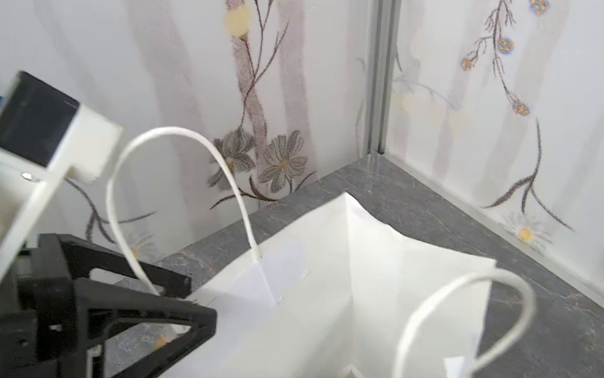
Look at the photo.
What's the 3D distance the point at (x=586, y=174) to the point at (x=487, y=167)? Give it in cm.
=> 13.9 centimetres
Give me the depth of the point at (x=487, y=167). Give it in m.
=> 0.656 metres
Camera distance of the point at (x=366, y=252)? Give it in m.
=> 0.308 metres
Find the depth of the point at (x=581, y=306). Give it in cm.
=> 53.4 centimetres
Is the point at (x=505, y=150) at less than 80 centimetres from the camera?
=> yes
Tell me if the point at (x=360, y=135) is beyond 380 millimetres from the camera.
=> yes
